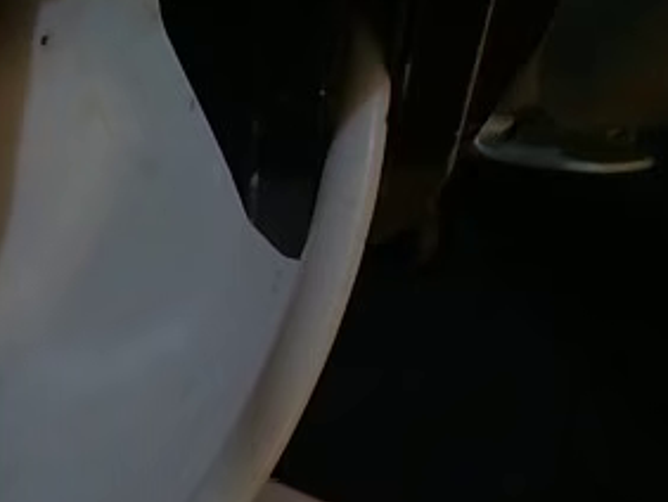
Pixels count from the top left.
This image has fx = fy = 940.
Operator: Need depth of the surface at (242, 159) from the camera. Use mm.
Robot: 76
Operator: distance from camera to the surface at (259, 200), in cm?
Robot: 7.9
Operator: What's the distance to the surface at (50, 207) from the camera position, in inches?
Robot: 5.3
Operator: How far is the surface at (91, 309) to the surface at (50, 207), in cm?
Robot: 2.3
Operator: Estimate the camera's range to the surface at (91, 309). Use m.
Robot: 0.120
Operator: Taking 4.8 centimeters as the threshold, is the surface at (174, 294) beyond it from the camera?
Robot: yes
